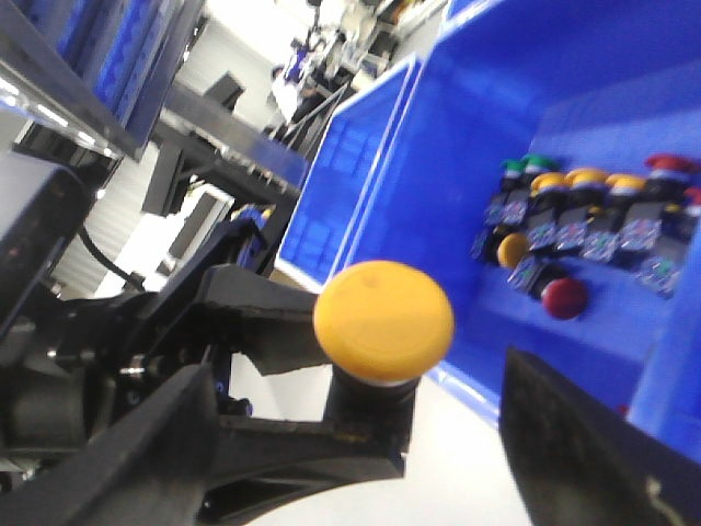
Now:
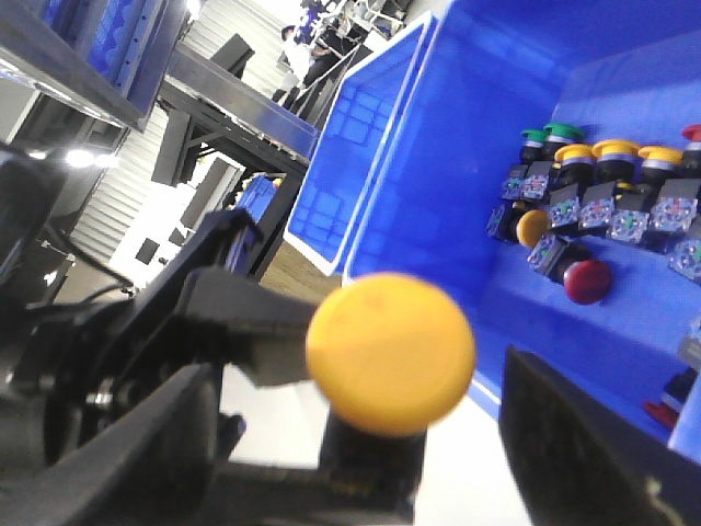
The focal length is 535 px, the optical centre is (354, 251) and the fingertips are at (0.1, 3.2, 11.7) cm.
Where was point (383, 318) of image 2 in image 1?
[377, 293]
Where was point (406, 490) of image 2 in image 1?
[398, 443]
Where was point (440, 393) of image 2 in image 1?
[426, 350]
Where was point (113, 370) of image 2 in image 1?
[141, 350]
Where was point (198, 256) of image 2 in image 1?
[212, 258]
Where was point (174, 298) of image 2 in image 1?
[193, 290]
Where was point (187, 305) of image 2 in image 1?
[206, 295]
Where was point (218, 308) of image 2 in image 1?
[233, 297]
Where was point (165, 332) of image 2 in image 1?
[186, 318]
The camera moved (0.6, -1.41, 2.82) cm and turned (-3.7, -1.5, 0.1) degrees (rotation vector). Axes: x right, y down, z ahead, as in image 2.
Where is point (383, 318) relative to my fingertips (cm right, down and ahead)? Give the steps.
In image 1: (377, 293)
Lens distortion: small
Corrected for the turn = (377, 293) rotated by (3.7, 1.5, -0.1) degrees = (391, 258)
Disparity in y = 258 - 318 = -60 px
Pixels from centre = 258 - 251 = 7 px
Depth = (focal length · move down - pixels from centre · move ahead) / disparity = (535 · (-1.41) - 7 · 2.82) / (-60) = (-754.35 - 19.74) / (-60) = -774.09 / (-60) = 12.9 cm
Right of the camera = (x - centre x) · depth / focal length = (383 - 354) · 12.9 / 535 = 0.7 cm
Down from the camera = (y - centre y) · depth / focal length = (318 - 251) · 12.9 / 535 = 1.6 cm
Offset = (right, down, depth) - fingertips = (0.7, 1.6, 12.9) - (0.1, 3.2, 11.7) = (0.6, -1.6, 1.2) cm
Is that point where the fingertips would close? no
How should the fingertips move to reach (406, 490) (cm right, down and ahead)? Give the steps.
In image 1: (398, 443)
Lens distortion: small
Corrected for the turn = (398, 443) rotated by (3.7, 1.5, -0.1) degrees = (411, 405)
Disparity in y = 405 - 490 = -85 px
Pixels from centre = 405 - 251 = 154 px
Depth = (focal length · move down - pixels from centre · move ahead) / disparity = (535 · (-1.41) - 154 · 2.82) / (-85) = (-754.35 - 434.28) / (-85) = -1188.63 / (-85) = 14.0 cm
Right of the camera = (x - centre x) · depth / focal length = (406 - 354) · 14.0 / 535 = 1.4 cm
Down from the camera = (y - centre y) · depth / focal length = (490 - 251) · 14.0 / 535 = 6.3 cm
Offset = (right, down, depth) - fingertips = (1.4, 6.3, 14.0) - (0.1, 3.2, 11.7) = (1.3, 3.1, 2.3) cm
Is that point where the fingertips would close? no
